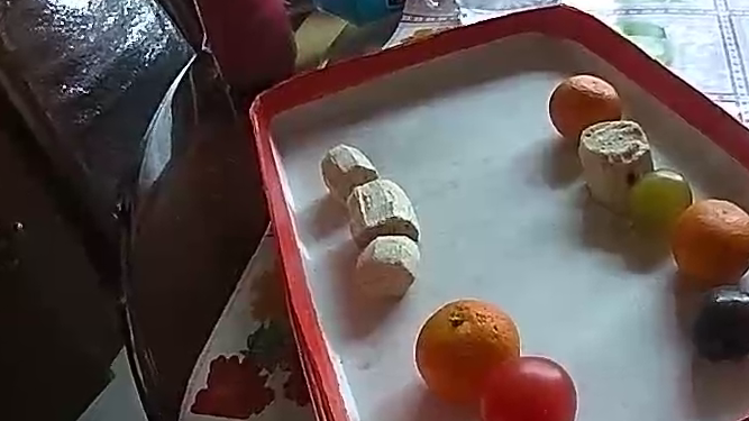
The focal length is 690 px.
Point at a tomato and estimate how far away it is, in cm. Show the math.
Position in the image: (530, 395)
Endpoints: (481, 411), (575, 411)
Apparent span = 575 - 481 = 94 px
Actual span ≈ 2.9 cm
Distance from the camera = focal length × actual span / apparent span = 690 × 2.9 / 94 = 21.3 cm
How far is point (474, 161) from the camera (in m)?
0.350
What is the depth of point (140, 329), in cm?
35.5
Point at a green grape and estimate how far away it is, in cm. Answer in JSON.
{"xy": [661, 198], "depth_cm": 27.6}
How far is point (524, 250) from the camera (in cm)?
29.4
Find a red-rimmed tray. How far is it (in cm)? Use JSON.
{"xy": [449, 111], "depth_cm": 38.9}
